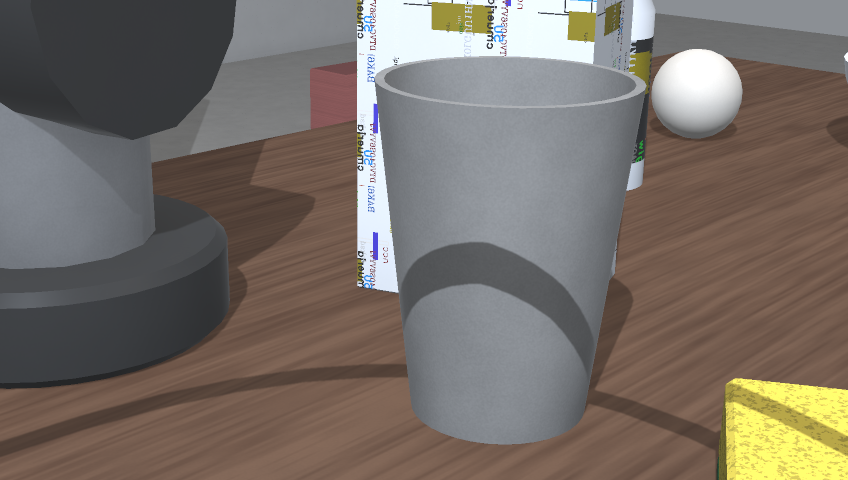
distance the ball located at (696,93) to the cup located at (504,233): 43 centimetres.
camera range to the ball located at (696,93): 74 centimetres.
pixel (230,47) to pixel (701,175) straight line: 388 centimetres.
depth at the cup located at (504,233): 35 centimetres.
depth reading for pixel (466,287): 36 centimetres.
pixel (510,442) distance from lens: 38 centimetres.
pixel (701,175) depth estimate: 68 centimetres.
